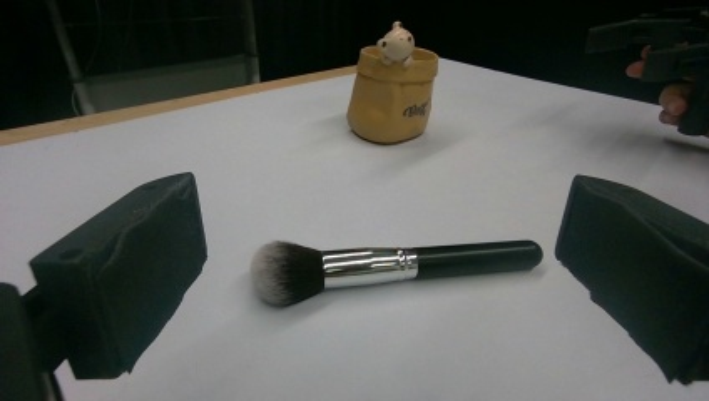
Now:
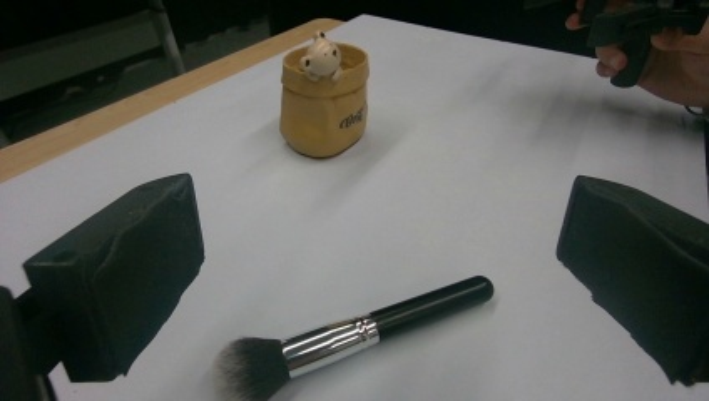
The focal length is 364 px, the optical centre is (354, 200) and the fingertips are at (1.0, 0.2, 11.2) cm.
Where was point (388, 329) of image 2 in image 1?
[428, 266]
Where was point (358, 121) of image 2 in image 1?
[421, 114]
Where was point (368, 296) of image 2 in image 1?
[411, 241]
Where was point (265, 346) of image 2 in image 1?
[303, 251]
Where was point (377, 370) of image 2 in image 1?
[411, 301]
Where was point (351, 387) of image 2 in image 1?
[383, 310]
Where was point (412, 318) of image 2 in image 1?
[454, 261]
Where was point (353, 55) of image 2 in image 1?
[424, 54]
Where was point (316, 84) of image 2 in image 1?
[388, 68]
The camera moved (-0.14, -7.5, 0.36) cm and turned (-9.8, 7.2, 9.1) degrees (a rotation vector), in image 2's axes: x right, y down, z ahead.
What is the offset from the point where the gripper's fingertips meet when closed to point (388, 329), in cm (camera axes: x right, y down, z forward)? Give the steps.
In image 1: (428, 266)
Lens distortion: small
With the camera's turn undone = (428, 266) rotated by (9.8, -7.2, -9.1) degrees = (385, 194)
Parallax in y = 194 - 329 = -135 px
Pixels from centre = 194 - 200 = -6 px
Depth = (focal length · move down - pixels from centre · move ahead) / parallax = (364 · (-7.5) - (-6) · 0.36) / (-135) = (-2730 - (-2.16)) / (-135) = -2727.84 / (-135) = 20.2 cm
Right of the camera = (x - centre x) · depth / focal length = (388 - 354) · 20.2 / 364 = 1.9 cm
Down from the camera = (y - centre y) · depth / focal length = (329 - 200) · 20.2 / 364 = 7.2 cm
Offset = (right, down, depth) - fingertips = (1.9, 7.2, 20.2) - (1.0, 0.2, 11.2) = (0.9, 7.0, 9.0) cm
If I closed now, would that point be between the fingertips? no
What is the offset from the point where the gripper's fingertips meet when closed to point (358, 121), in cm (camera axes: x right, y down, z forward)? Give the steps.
In image 1: (421, 114)
Lens distortion: small
With the camera's turn undone = (421, 114) rotated by (9.8, -7.2, -9.1) degrees = (357, 40)
Parallax in y = 40 - 121 = -81 px
Pixels from centre = 40 - 200 = -160 px
Depth = (focal length · move down - pixels from centre · move ahead) / parallax = (364 · (-7.5) - (-160) · 0.36) / (-81) = (-2730 - (-57.6)) / (-81) = -2672.4 / (-81) = 33.0 cm
Right of the camera = (x - centre x) · depth / focal length = (358 - 354) · 33.0 / 364 = 0.4 cm
Down from the camera = (y - centre y) · depth / focal length = (121 - 200) · 33.0 / 364 = -7.2 cm
Offset = (right, down, depth) - fingertips = (0.4, -7.2, 33.0) - (1.0, 0.2, 11.2) = (-0.6, -7.4, 21.8) cm
If I closed now, would that point be between the fingertips? no
